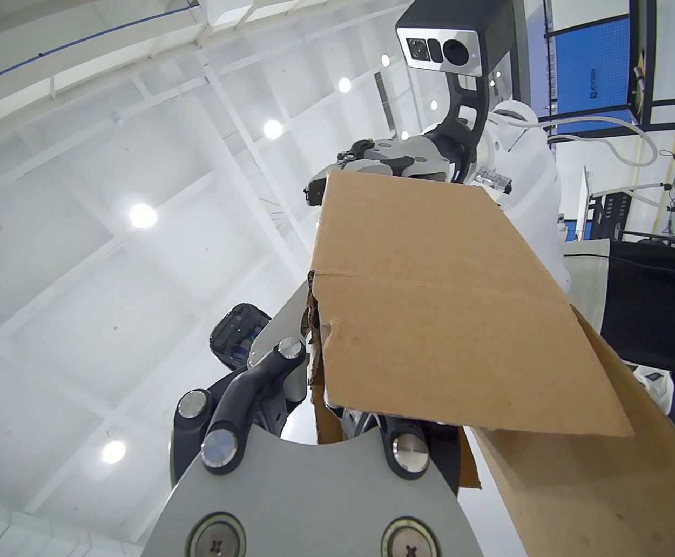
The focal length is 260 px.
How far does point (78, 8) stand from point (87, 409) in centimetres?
466.9

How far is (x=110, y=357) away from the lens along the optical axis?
3.252m

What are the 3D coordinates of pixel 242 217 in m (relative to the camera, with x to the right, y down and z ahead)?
(-1.450, -0.873, 3.717)

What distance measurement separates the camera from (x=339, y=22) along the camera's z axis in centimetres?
383.6

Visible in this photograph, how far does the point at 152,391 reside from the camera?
356.6 cm

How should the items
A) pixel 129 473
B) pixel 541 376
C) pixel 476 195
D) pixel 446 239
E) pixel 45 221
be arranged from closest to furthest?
pixel 541 376
pixel 446 239
pixel 476 195
pixel 45 221
pixel 129 473

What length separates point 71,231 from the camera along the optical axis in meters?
2.747

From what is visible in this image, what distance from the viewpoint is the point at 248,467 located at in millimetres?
54

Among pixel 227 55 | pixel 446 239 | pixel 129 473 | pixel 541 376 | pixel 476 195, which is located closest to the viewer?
pixel 541 376

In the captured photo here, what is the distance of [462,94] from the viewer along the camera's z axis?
20.0 cm

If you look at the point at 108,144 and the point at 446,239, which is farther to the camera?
the point at 108,144

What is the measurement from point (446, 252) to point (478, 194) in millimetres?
59

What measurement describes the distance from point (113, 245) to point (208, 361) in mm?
2072

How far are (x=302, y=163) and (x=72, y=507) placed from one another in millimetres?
6317

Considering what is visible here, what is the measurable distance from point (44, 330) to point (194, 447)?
14.723 feet

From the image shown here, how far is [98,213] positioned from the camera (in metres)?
2.806

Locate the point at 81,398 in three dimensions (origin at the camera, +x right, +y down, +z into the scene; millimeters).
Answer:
(-3447, 1633, 3168)

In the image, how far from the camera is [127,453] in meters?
3.612

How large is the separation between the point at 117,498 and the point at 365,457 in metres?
6.062

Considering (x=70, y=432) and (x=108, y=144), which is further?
(x=70, y=432)

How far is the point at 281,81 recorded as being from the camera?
142.04 inches

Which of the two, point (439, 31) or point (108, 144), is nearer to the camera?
point (439, 31)

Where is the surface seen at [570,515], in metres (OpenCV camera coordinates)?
(0.064, 0.065, 0.066)
